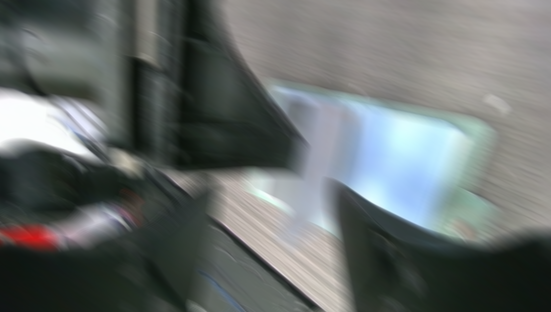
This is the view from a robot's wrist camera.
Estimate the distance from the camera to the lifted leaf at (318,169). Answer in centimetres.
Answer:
17.7
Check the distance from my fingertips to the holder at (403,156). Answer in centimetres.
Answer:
9.0
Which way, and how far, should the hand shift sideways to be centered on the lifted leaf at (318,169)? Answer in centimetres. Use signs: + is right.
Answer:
2.9
